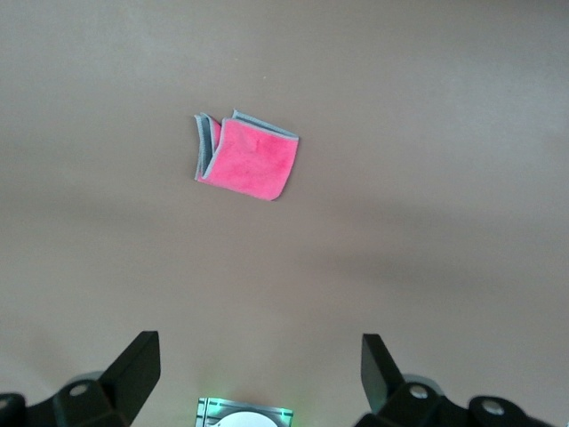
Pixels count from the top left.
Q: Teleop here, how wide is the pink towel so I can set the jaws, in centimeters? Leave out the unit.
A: 14.7
